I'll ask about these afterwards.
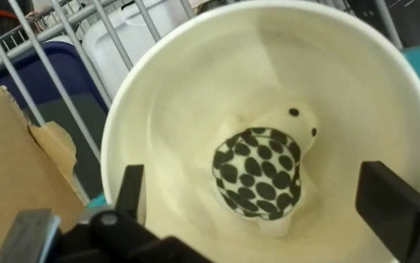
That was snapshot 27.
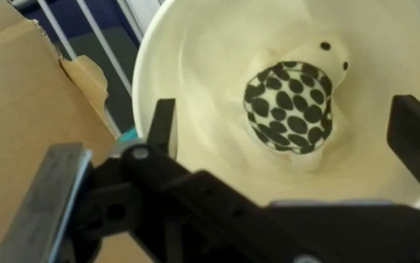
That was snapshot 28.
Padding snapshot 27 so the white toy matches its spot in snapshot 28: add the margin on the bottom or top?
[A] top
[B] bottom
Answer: B
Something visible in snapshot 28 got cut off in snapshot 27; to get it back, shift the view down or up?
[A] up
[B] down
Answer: B
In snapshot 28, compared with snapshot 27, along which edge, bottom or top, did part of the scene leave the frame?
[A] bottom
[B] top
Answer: B
